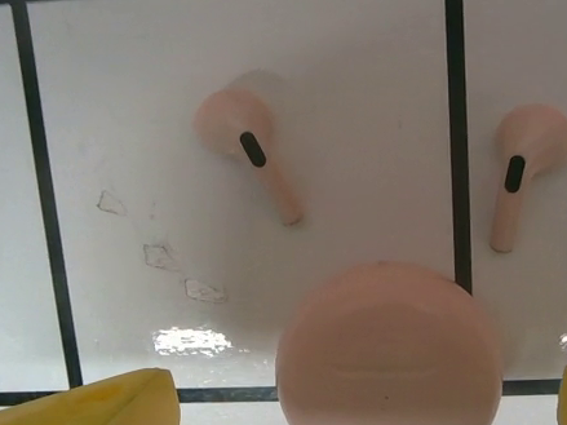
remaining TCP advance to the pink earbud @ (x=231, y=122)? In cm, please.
4.1

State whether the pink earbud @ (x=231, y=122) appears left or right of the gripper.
left

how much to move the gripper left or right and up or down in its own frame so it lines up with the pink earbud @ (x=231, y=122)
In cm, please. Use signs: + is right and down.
(-3.0, -3.8)

